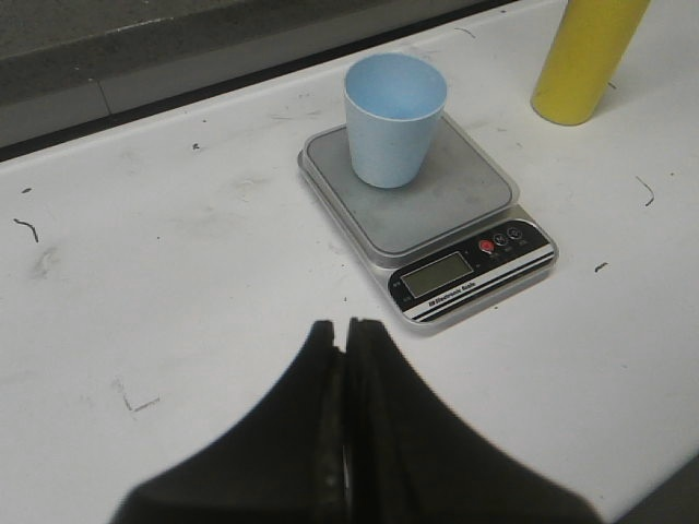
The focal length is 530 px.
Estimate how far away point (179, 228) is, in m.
0.451
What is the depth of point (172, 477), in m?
0.063
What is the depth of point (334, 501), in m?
0.060
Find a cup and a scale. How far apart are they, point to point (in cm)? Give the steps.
Cup: pixel (394, 90), depth ≈ 42.3 cm
Scale: pixel (448, 242), depth ≈ 42.4 cm
Gap in the image plane ≈ 12.8 cm
Depth gap = 42.4 − 42.3 = 0.1 cm
Distance = √(gap in the image plane² + depth gap²) = √(12.8² + 0.1²) = 12.8 cm
